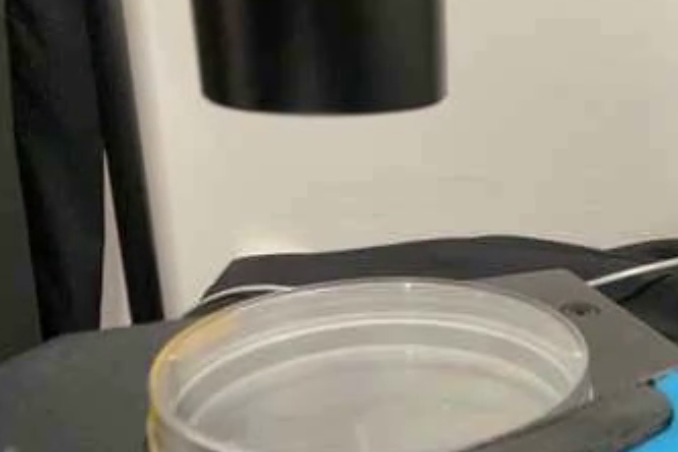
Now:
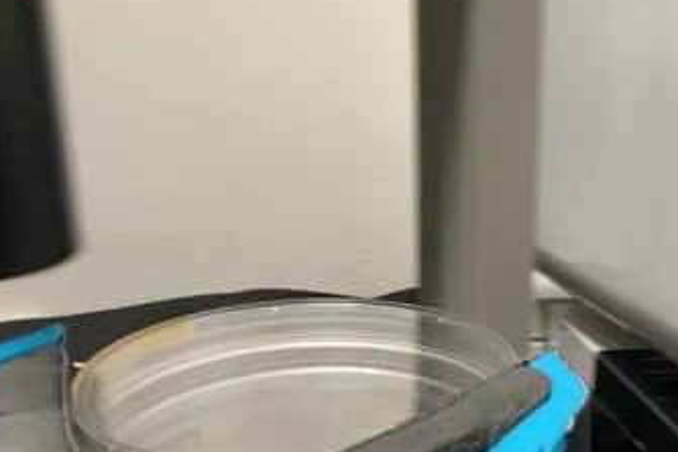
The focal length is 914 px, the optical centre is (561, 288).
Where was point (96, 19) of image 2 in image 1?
out of view
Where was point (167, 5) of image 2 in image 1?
out of view
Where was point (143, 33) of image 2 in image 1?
out of view
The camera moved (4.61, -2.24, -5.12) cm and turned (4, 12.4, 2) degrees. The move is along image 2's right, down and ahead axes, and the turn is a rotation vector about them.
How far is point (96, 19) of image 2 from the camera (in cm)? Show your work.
Match in image 1: out of view, so can't triangulate
Depth by eye ≈ 66.2 cm
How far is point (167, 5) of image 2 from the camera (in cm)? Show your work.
Match in image 1: out of view, so can't triangulate
Depth by eye ≈ 67.6 cm
